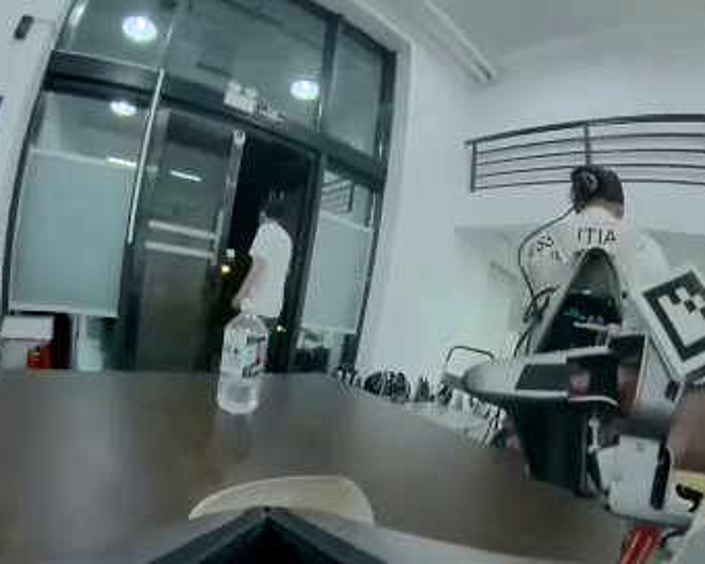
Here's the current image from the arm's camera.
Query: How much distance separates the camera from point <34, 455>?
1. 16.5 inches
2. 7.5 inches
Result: 2
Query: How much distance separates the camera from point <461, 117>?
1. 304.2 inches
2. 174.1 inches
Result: 2
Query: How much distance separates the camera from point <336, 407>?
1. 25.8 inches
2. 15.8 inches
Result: 1
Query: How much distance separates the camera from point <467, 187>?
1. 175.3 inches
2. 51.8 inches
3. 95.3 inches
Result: 1
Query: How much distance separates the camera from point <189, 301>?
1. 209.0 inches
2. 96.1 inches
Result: 2
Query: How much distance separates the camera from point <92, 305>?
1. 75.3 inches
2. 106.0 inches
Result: 1
